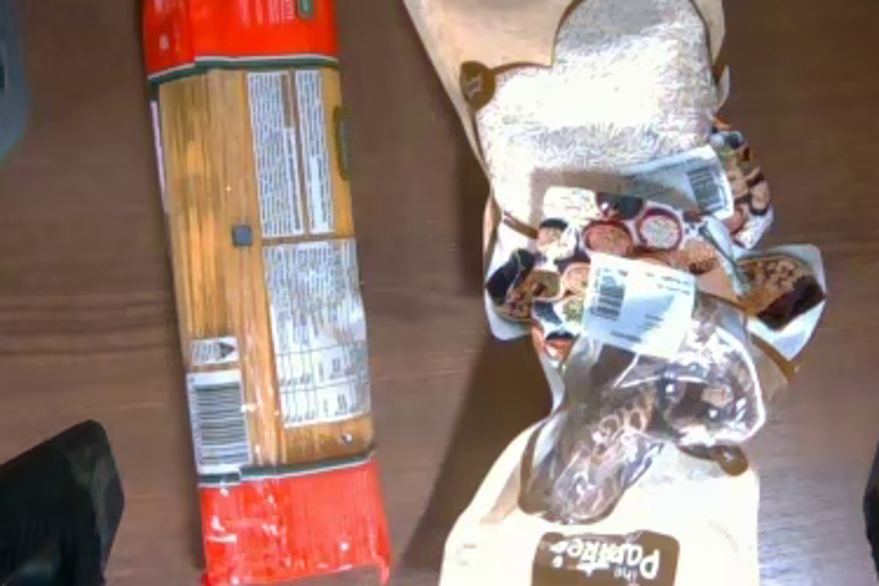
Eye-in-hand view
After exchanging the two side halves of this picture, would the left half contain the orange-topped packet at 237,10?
no
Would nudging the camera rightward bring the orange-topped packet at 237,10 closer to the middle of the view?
no
